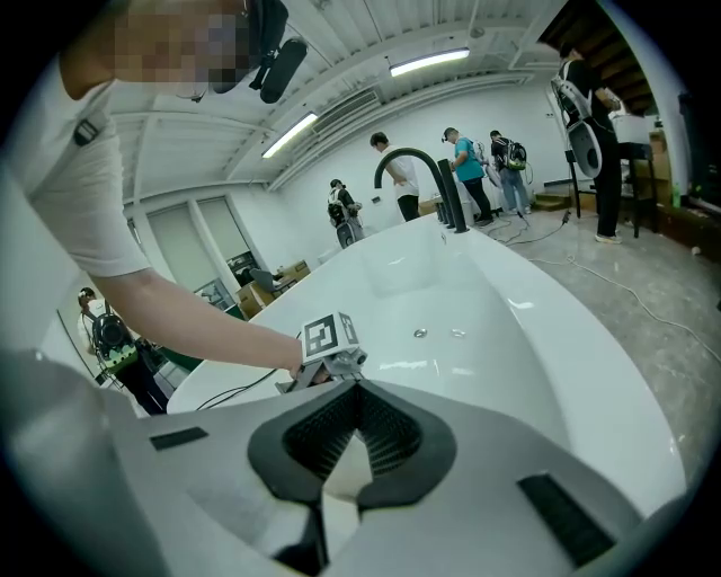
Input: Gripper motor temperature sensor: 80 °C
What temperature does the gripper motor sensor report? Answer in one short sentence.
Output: The gripper motor sensor reports 80 °C.
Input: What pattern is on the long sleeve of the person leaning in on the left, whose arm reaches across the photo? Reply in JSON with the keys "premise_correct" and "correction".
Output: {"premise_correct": false, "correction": "The person is wearing a short sleeve, and it is plain white."}
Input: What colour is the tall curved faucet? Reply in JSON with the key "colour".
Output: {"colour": "black"}
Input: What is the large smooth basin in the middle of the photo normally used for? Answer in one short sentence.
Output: It is normally used for bathing.
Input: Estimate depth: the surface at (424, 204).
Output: Approximately 2.46 m
